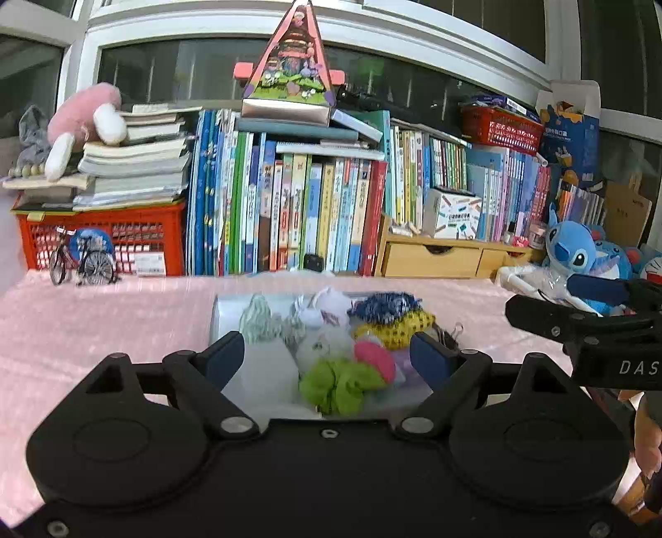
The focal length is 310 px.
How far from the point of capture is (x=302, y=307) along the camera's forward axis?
1.377 feet

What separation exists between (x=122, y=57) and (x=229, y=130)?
48.7 cm

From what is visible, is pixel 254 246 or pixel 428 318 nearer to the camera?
pixel 428 318

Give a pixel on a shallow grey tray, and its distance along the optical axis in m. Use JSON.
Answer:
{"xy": [226, 308], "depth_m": 0.419}

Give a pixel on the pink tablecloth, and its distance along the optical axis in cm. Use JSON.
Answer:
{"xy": [104, 323], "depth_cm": 35.1}

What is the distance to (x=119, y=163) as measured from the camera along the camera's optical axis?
39.5 centimetres

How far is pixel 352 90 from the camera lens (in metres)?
0.567

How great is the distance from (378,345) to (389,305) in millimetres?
120

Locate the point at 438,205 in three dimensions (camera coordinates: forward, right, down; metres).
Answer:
(0.604, 0.225, -0.116)

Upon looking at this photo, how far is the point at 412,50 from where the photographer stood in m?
0.619

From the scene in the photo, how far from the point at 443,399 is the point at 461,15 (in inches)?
42.06

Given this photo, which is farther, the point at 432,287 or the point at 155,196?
the point at 432,287

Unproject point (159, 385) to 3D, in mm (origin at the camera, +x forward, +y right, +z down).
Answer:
(81, -53, 39)

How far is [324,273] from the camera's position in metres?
0.624

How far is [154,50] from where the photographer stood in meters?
0.557

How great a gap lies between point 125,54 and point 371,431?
90.7cm

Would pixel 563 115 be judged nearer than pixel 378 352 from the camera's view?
No

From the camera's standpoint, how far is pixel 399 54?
0.621 metres

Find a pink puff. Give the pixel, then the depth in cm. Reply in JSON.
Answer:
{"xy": [375, 360], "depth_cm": 26.4}

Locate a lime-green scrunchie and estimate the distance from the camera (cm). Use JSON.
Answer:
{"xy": [337, 383], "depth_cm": 25.9}

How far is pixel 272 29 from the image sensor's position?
21.53 inches
